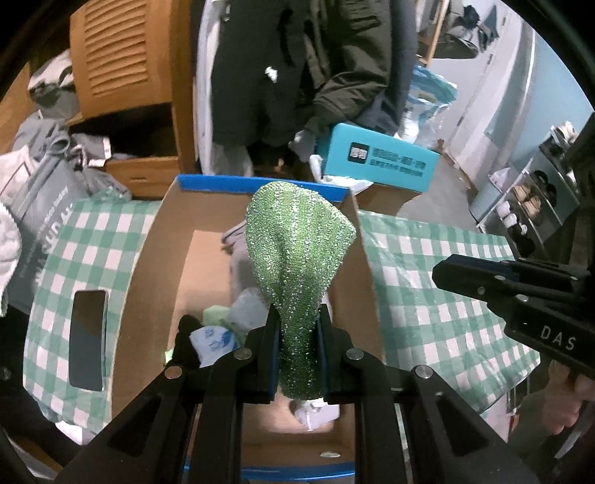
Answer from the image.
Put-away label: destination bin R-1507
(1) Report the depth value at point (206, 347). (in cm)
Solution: 19.6 cm.
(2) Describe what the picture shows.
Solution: A black gripper holds a sparkly green item above an open cardboard box with a few things inside, in a cluttered room with hanging clothes and a shoe rack.
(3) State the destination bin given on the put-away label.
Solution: R-1507
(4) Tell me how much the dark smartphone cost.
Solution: Can't tell from the photo.
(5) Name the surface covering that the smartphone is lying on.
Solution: A green and white checkered cloth
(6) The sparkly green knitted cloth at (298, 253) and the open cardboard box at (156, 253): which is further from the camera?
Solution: The open cardboard box.
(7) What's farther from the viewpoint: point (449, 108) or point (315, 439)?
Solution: Point (449, 108).
